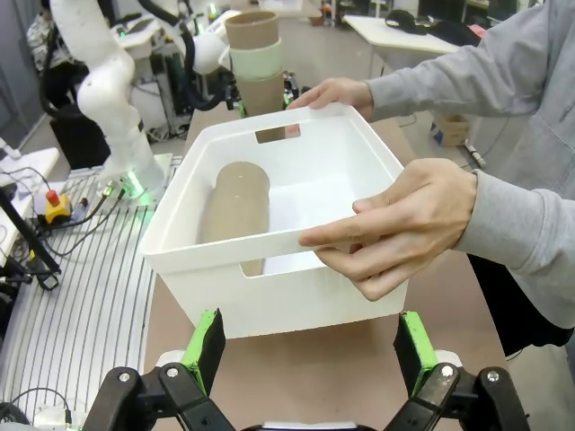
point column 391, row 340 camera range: 48 cm
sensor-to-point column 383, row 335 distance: 48 cm
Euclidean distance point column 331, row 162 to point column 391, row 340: 31 cm
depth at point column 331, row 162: 52 cm
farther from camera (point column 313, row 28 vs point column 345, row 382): Point column 313, row 28
